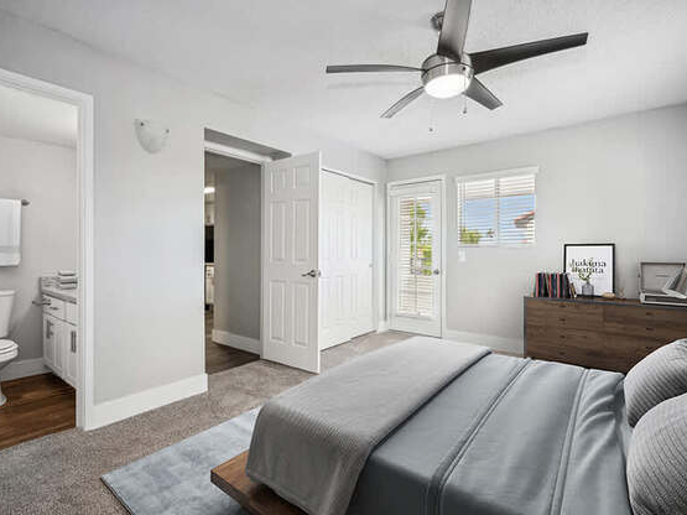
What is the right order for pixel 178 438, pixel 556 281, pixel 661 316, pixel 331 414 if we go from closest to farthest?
pixel 331 414
pixel 178 438
pixel 661 316
pixel 556 281

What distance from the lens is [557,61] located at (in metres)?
2.50

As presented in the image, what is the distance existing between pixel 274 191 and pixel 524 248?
2969mm

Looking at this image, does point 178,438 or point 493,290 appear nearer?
point 178,438

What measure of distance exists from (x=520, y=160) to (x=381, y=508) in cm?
406

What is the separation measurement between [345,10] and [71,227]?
3.79m

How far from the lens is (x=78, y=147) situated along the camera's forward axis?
98.0 inches

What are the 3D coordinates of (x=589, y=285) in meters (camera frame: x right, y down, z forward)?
(2.52, 0.28, 3.44)

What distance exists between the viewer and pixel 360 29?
2.25m

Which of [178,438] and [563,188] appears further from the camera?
[563,188]

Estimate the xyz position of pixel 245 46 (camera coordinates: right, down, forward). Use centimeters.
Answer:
(-67, -146, 249)

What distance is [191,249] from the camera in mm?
3096

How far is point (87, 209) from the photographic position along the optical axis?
252cm

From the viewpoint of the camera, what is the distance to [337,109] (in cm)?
351

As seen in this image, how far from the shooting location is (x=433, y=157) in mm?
4816

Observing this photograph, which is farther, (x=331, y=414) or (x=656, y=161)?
(x=656, y=161)

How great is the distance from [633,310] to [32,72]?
4.83 m

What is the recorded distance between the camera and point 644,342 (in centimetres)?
293

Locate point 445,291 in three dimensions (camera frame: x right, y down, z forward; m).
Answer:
(1.39, 0.46, 4.73)

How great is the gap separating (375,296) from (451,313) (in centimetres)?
112

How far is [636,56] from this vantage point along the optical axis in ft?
7.88

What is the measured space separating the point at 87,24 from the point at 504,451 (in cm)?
321

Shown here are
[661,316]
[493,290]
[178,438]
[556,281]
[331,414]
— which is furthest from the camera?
[493,290]
